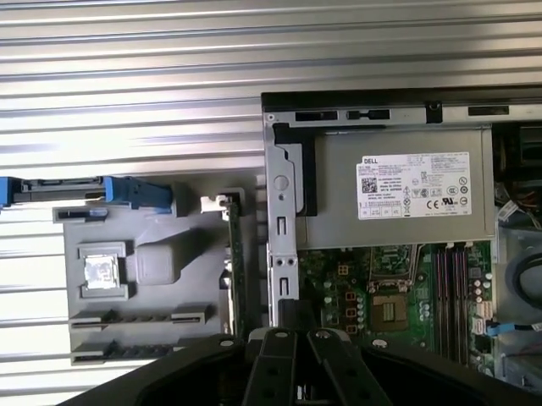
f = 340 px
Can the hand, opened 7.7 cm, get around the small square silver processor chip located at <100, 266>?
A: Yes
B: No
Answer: A
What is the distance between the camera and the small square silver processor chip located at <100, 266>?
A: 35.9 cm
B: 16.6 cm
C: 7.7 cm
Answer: A
